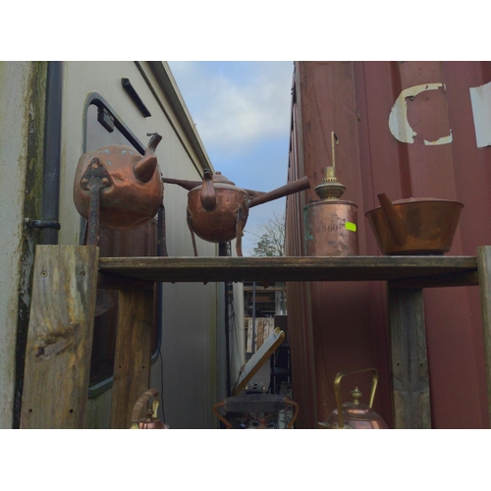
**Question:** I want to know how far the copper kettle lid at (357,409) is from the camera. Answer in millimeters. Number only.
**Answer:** 1808

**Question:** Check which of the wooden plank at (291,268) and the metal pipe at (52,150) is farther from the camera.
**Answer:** metal pipe

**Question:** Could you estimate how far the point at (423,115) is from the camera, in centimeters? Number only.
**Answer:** 230.7

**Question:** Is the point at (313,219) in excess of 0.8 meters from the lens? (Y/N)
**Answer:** Y

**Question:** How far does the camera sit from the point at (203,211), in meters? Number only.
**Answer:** 1.850

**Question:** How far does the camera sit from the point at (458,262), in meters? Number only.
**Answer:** 1.603

